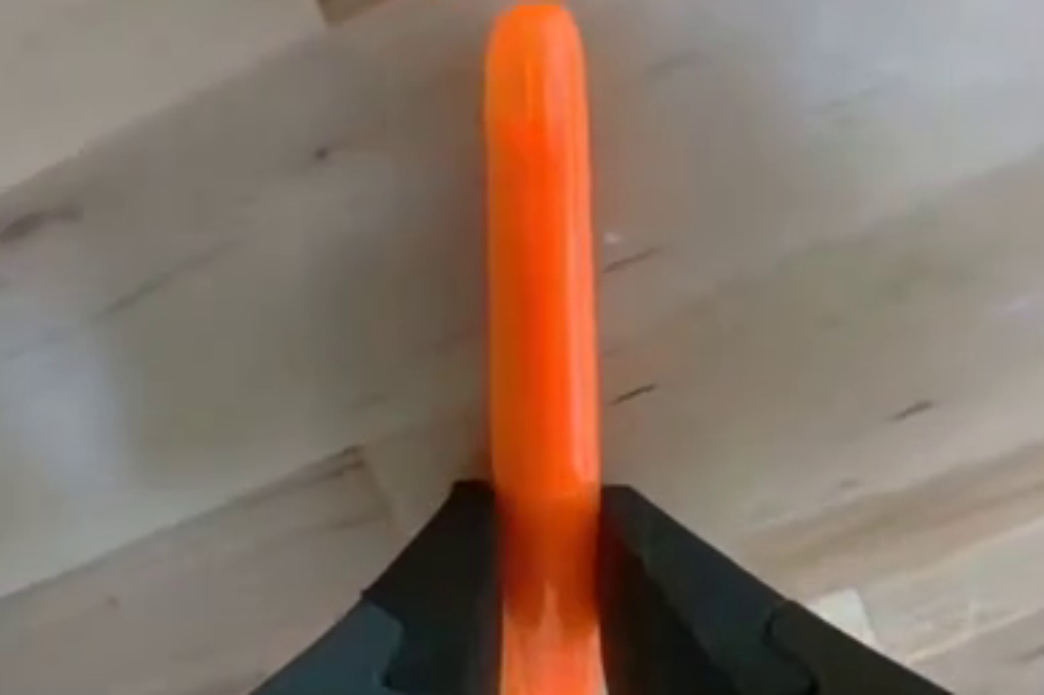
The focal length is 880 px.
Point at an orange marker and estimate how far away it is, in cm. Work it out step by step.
Pixel: (536, 74)
Endpoints: (489, 386), (595, 384)
Size in the image = √((595 - 489)² + (386 - 384)²) = 106 px
Real size ≈ 1.1 cm
Depth = focal length × real size / size in the image = 880 × 1.1 / 106 = 9.1 cm
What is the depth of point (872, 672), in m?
0.06
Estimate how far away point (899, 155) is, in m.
0.09
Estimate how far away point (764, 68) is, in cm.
8.7
